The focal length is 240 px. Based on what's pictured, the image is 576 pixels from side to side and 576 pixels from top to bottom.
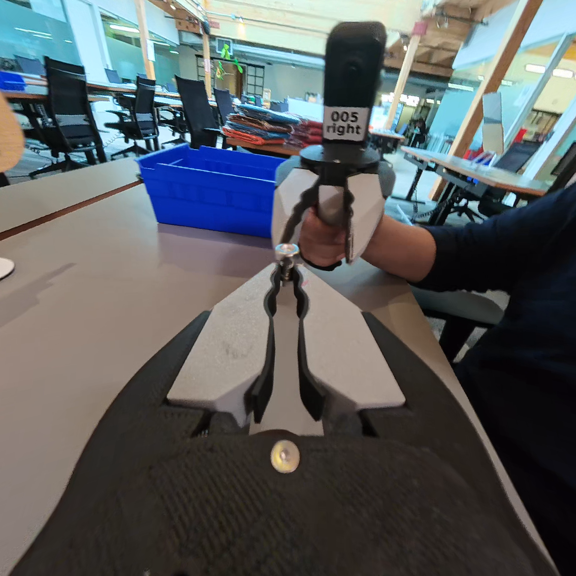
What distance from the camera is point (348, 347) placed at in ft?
0.26

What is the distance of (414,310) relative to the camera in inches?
13.03

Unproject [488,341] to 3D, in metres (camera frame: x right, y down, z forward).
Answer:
(0.280, 0.075, 0.337)

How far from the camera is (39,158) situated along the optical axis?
9.685 ft

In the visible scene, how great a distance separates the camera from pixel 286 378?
22.1cm

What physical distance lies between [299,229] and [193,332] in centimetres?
14.3

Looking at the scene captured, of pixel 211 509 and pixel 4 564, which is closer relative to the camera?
pixel 211 509

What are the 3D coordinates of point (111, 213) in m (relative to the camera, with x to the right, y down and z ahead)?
(-0.319, -0.135, 0.437)

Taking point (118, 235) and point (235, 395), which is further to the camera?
point (118, 235)

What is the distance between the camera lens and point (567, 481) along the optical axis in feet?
0.68

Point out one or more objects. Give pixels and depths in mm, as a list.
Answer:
- silver bolt (287,272): 136 mm
- blue bin (212,199): 394 mm
- silver nut (287,250): 136 mm
- grey table (94,265): 311 mm

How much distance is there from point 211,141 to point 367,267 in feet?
7.01

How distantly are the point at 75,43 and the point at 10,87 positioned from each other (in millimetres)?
4811

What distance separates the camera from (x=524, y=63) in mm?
3850

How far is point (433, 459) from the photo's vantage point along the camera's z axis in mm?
53

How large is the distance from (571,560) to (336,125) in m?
0.41

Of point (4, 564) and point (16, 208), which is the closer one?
point (4, 564)

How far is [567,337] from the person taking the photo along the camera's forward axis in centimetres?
24.4
